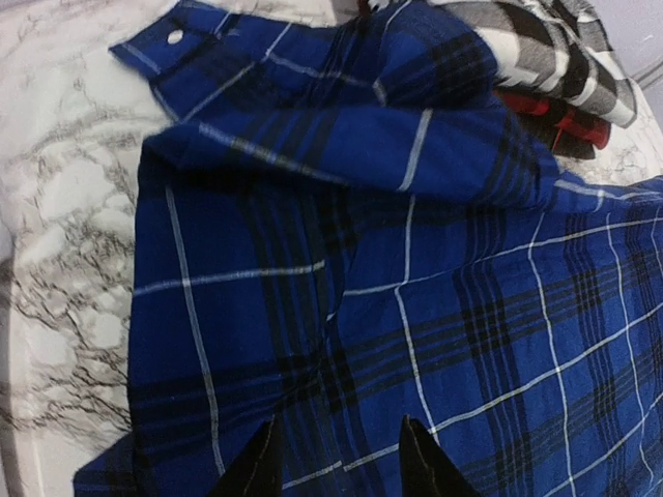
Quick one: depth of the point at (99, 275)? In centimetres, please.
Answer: About 17.8 centimetres.
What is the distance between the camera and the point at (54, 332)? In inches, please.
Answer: About 6.4 inches.
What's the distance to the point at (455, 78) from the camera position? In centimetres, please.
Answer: About 17.1 centimetres.
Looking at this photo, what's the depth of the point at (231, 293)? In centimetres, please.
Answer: About 16.0 centimetres.
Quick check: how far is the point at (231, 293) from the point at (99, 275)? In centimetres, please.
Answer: About 9.5 centimetres.
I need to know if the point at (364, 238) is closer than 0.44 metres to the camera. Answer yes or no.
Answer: Yes.
